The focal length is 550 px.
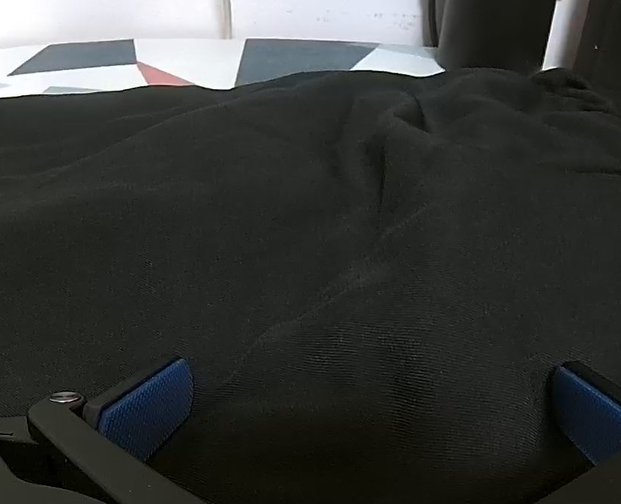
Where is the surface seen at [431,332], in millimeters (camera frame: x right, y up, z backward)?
(30, -20, -137)

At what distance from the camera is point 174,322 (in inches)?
6.37

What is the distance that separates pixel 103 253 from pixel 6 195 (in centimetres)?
6.9

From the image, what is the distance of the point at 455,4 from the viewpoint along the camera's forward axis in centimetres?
37.2

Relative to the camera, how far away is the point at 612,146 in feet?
0.708

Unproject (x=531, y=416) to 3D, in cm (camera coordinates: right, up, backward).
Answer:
(5.1, -3.9, -12.0)

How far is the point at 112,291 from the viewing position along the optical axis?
171mm

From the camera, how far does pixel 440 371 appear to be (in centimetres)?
12.7

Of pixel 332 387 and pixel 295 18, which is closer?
pixel 332 387

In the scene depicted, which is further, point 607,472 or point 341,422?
point 341,422

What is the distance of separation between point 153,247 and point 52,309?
1.59 inches

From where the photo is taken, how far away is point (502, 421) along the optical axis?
120 millimetres

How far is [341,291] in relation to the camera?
0.515ft

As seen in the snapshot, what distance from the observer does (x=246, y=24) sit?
1.458ft

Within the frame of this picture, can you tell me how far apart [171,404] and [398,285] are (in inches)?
2.71

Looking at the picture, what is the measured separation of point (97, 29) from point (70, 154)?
266 millimetres

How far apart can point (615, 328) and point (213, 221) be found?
0.436 ft

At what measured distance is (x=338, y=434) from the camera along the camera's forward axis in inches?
4.91

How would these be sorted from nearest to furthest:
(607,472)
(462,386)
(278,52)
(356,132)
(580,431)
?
1. (607,472)
2. (580,431)
3. (462,386)
4. (356,132)
5. (278,52)

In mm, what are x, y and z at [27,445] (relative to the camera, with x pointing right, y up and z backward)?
(-48, -32, -81)

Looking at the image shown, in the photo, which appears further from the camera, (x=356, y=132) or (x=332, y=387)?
(x=356, y=132)

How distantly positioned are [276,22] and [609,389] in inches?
16.61

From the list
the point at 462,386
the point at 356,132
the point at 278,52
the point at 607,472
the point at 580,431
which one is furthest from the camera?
the point at 278,52
